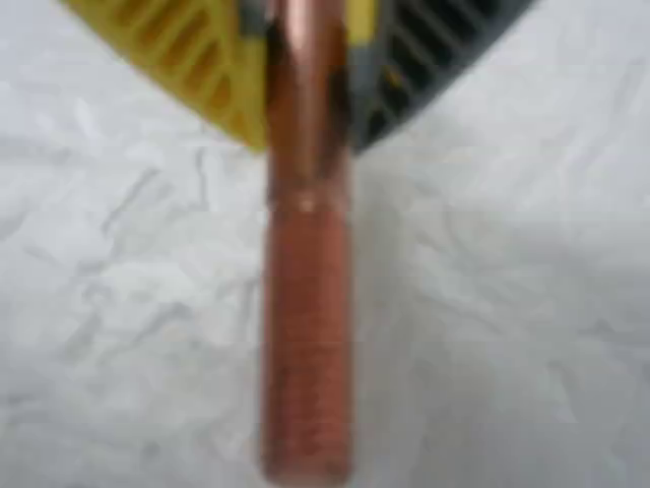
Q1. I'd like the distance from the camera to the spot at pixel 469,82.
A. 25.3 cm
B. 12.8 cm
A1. B

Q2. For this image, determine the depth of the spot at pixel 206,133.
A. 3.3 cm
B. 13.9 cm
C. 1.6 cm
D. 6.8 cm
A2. B

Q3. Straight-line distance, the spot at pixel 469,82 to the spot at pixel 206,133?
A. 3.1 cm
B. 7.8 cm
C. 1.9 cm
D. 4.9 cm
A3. B

